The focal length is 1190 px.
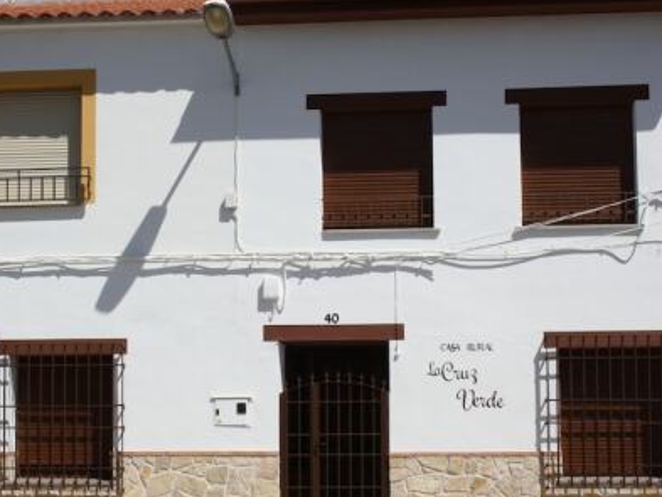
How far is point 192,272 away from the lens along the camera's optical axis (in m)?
12.1

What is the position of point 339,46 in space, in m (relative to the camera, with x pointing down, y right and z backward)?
(-2.06, 0.08, -12.28)

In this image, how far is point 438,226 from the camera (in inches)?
475

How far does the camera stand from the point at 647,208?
1198 cm

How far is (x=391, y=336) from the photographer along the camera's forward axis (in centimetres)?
1195

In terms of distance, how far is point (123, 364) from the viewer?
39.6 feet

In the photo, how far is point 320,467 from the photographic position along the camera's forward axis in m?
12.0

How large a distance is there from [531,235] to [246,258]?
2.86 meters

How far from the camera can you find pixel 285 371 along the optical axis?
12268mm

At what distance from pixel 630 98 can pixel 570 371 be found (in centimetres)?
278

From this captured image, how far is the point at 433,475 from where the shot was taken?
11.8 metres

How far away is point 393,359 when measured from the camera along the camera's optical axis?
11.9 m

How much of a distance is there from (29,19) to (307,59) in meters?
2.89

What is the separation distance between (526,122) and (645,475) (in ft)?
12.2

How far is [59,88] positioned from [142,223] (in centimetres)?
171

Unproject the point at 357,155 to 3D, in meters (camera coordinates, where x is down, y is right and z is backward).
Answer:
(-0.95, 0.27, -12.30)

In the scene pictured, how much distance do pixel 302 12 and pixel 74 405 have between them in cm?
464

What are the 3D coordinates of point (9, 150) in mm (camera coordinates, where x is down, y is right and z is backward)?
(-1033, -3399, -12536)
